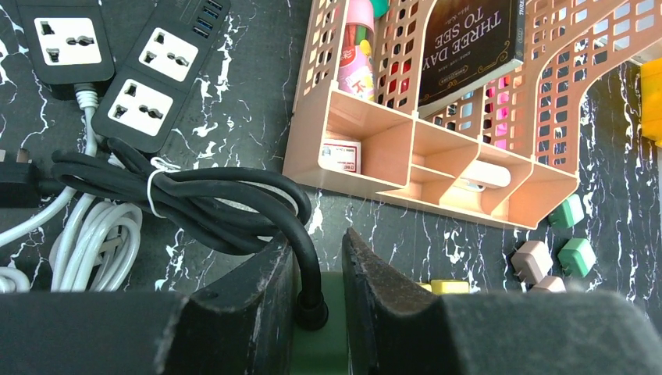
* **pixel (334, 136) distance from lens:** 0.349 metres
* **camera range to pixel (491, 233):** 0.444 metres
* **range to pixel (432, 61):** 0.363 metres
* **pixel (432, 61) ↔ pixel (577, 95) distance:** 0.195 metres
